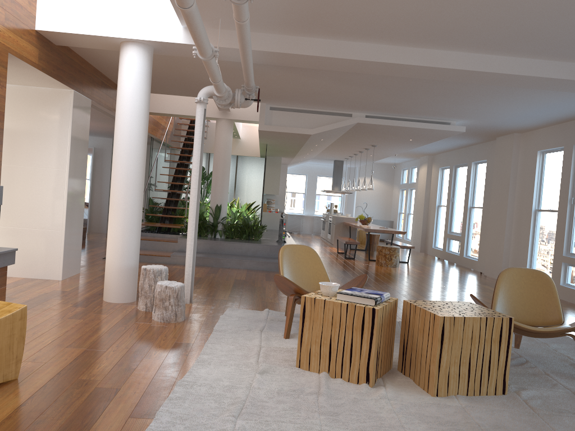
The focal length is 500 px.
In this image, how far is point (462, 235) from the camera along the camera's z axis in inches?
447

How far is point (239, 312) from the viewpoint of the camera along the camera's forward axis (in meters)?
5.00

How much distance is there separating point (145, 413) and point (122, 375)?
1.91 feet

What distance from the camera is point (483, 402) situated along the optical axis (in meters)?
3.11

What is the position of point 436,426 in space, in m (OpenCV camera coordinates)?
(0.81, 1.15, 2.72)

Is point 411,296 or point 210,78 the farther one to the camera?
point 411,296

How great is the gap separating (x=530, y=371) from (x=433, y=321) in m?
1.21

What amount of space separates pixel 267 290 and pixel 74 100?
3287mm

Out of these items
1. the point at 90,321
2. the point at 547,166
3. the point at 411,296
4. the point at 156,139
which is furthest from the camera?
the point at 156,139

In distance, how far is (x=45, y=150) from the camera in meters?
5.91

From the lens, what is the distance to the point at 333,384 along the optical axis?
3.21 meters

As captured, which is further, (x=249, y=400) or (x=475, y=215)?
(x=475, y=215)

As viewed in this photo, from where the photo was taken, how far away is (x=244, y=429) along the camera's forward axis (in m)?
2.49

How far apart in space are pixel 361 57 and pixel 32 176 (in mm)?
4036

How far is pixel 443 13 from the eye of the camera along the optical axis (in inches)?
161

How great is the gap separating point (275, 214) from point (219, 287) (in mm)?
6735

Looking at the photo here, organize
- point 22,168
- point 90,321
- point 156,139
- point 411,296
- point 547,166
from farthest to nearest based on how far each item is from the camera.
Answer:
1. point 156,139
2. point 547,166
3. point 411,296
4. point 22,168
5. point 90,321

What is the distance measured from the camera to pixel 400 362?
357cm

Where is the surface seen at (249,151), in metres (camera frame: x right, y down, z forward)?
(-1.04, -1.72, 13.46)

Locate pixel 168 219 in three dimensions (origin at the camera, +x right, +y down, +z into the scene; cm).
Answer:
(-233, 8, 975)

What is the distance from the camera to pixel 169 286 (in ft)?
14.5

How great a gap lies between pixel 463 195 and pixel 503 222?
2519mm

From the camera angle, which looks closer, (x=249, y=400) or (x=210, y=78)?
(x=249, y=400)
